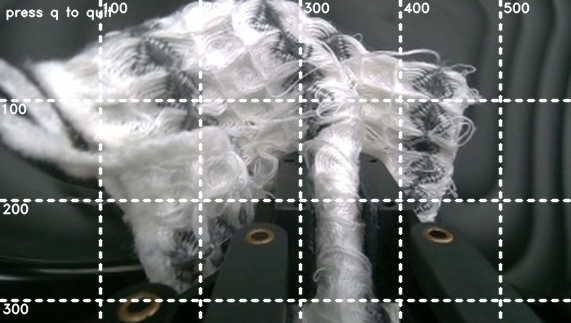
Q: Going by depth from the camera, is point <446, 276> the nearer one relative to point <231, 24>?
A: yes
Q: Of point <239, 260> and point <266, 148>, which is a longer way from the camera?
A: Between point <239, 260> and point <266, 148>, the greater distance from the camera belongs to point <266, 148>.
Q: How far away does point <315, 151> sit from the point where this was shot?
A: The estimated depth of point <315, 151> from the camera is 9.7 cm.
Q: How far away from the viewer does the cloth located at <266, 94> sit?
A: The cloth located at <266, 94> is at a depth of 10.9 cm.
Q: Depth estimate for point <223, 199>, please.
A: The range from the camera to point <223, 199> is 9.7 cm.
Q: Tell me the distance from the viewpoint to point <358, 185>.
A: The distance from the camera to point <358, 185> comes out to 9.1 cm.
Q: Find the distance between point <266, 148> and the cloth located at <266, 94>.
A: The vector from point <266, 148> to the cloth located at <266, 94> has a length of 1.7 cm.
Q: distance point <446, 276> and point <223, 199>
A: Point <223, 199> lies at a distance from point <446, 276> of about 6.0 cm.
